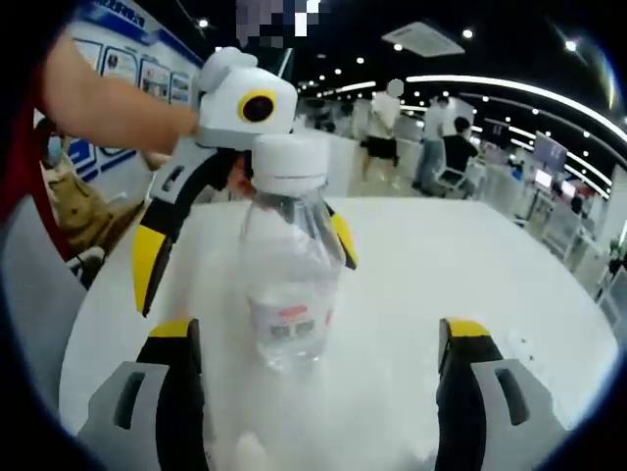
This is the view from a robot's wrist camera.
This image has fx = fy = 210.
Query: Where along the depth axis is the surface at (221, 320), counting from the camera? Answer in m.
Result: In camera coordinates, the surface at (221, 320) has a depth of 0.189 metres.
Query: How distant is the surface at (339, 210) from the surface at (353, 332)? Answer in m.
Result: The vector from the surface at (353, 332) to the surface at (339, 210) has a length of 0.290 metres.
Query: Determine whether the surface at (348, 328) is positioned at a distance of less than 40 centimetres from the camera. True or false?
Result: true
